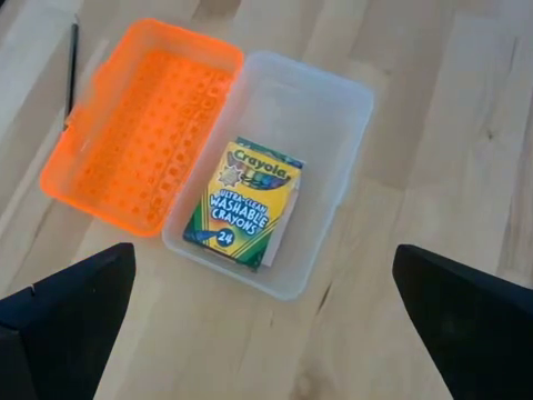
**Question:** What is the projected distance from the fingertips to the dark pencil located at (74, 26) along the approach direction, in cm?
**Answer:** About 38.3 centimeters, forward only.

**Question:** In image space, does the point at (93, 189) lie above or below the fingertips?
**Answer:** The point at (93, 189) appears above the fingertips in the frame.

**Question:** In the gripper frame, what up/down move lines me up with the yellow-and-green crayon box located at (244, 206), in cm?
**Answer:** Move the gripper 5.4 centimeters down.

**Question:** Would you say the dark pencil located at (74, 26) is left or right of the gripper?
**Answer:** I'm going with left.

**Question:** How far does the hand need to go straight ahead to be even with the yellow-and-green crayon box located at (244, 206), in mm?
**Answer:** 198 millimeters in the pointing direction.

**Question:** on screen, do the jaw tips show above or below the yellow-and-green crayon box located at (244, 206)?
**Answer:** The jaw tips appear below the yellow-and-green crayon box located at (244, 206) in the picture.

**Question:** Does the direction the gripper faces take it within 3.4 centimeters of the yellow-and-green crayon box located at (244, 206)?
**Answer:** No.

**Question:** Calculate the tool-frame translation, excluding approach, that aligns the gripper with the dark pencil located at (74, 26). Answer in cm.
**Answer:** Go 20.0 centimeters left and 11.0 centimeters up.

